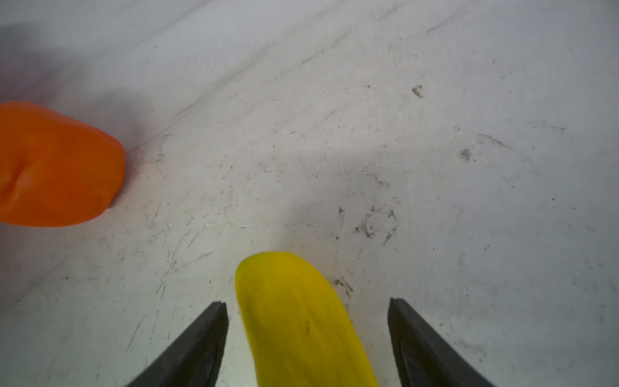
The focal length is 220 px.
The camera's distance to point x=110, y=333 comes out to 155 mm.
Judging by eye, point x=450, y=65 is 170 mm from the camera.
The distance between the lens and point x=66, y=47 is 225 mm.
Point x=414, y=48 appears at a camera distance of 177 mm.
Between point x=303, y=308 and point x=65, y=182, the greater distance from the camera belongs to point x=65, y=182.
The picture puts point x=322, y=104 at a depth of 175 mm.
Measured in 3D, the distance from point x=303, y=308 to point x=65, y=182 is 159 mm.
